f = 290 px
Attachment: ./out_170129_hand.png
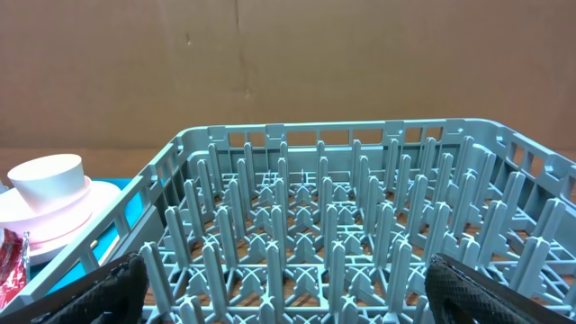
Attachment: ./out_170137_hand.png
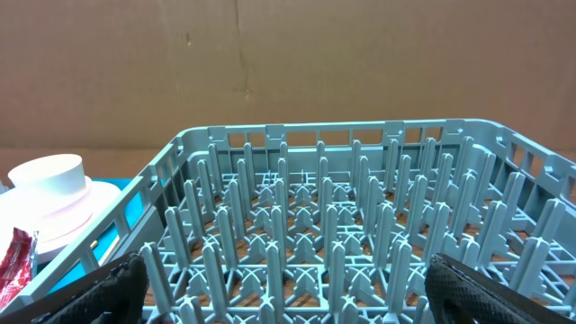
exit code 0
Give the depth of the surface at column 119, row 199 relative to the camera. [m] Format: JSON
{"answer_m": 0.286}
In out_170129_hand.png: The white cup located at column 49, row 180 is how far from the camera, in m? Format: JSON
{"answer_m": 0.357}
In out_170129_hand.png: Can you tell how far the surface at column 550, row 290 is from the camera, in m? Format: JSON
{"answer_m": 0.278}
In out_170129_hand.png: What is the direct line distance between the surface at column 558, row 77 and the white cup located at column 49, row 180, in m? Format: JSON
{"answer_m": 0.811}
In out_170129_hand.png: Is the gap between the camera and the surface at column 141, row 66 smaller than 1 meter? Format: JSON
{"answer": true}
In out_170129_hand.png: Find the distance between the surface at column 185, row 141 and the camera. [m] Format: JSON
{"answer_m": 0.459}
